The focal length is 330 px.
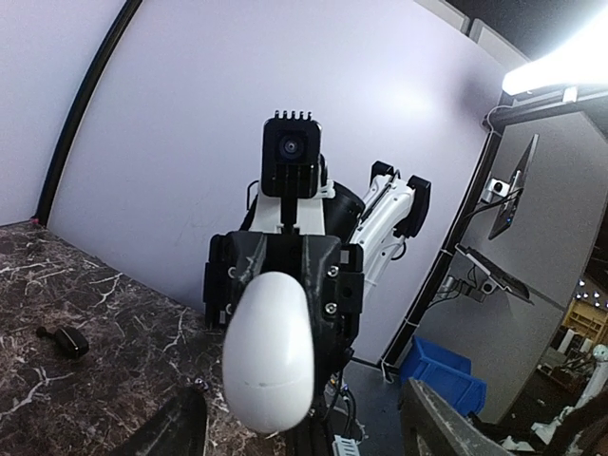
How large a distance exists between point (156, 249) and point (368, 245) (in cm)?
56.0

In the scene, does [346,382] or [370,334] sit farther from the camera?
[370,334]

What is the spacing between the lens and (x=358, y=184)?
0.743 metres

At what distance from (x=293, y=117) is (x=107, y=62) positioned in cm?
78.0

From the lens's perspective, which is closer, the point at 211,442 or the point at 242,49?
the point at 211,442

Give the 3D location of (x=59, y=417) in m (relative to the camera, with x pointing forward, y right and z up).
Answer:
(0.257, -0.267, -0.212)

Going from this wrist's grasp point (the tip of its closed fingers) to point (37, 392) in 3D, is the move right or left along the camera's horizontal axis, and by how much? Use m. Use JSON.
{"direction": "left", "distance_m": 0.307}

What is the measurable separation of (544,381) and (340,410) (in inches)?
193.56

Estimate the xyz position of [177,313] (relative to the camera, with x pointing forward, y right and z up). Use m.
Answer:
(0.634, -0.248, -0.176)

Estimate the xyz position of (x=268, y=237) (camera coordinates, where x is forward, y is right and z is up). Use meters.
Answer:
(0.194, -0.017, -0.005)

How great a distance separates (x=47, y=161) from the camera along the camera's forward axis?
0.658 metres

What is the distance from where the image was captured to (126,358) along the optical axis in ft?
1.394

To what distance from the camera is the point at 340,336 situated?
195mm

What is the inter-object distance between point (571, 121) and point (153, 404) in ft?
5.049

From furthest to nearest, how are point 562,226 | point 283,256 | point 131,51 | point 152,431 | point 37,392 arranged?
point 562,226
point 131,51
point 37,392
point 283,256
point 152,431

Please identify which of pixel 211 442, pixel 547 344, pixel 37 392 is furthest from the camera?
pixel 547 344

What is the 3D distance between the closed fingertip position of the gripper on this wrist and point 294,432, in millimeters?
432

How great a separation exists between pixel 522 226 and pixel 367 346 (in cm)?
71.4

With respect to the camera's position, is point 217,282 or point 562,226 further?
point 562,226

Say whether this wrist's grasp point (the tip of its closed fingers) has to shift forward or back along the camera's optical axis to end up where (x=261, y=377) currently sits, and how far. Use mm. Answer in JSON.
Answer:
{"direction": "back", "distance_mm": 20}

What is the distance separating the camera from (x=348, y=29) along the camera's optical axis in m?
0.687

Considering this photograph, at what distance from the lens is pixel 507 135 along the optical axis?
0.766 meters

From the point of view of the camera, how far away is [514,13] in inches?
43.03

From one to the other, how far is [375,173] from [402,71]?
0.397 meters

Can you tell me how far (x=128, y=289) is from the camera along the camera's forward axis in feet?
2.047

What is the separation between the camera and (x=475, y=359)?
103.1cm

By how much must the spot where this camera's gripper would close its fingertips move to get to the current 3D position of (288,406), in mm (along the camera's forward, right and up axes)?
(-19, -4, 10)
